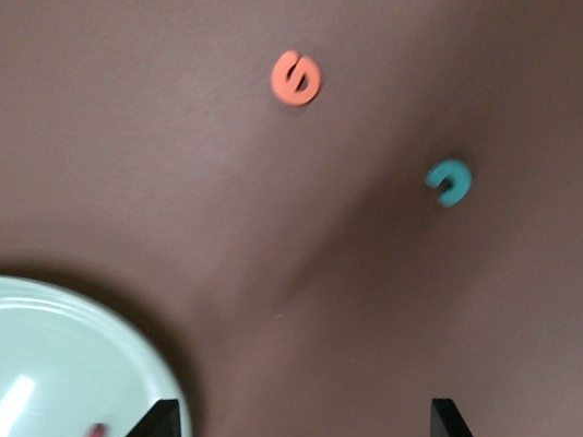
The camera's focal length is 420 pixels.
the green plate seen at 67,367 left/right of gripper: Left
